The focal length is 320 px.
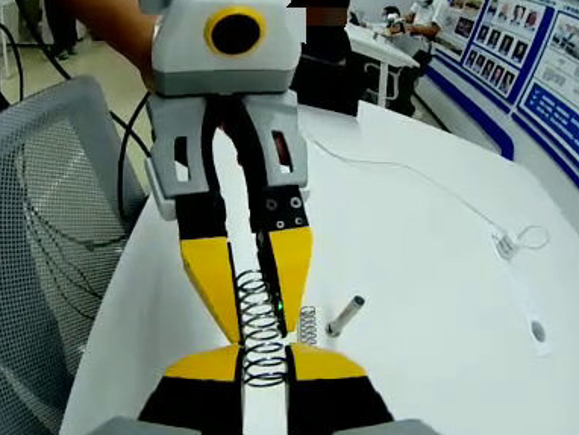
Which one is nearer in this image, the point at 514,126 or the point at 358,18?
the point at 514,126

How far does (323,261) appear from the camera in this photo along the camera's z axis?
36.9cm

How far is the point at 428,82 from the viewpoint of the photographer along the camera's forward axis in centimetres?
391.0

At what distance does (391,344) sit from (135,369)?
9.77 inches

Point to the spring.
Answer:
[258,312]

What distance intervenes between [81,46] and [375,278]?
3820 millimetres

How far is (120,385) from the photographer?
20.2cm

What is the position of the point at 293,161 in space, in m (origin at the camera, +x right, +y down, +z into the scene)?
(0.002, -0.029, 0.161)

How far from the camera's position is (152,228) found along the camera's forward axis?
1.070ft

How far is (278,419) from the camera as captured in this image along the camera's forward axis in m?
0.224

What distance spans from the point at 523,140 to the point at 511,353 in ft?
8.750

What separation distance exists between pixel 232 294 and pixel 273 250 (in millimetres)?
28

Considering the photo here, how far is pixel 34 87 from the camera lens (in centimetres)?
180.2

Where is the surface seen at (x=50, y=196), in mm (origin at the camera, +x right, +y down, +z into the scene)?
(-220, -16, 235)

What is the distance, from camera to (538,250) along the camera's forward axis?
561 mm

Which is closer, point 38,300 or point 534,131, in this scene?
point 38,300

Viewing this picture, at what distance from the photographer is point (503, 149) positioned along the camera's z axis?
2.432m

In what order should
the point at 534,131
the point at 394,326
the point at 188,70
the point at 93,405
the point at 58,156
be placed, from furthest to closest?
the point at 534,131, the point at 394,326, the point at 58,156, the point at 93,405, the point at 188,70
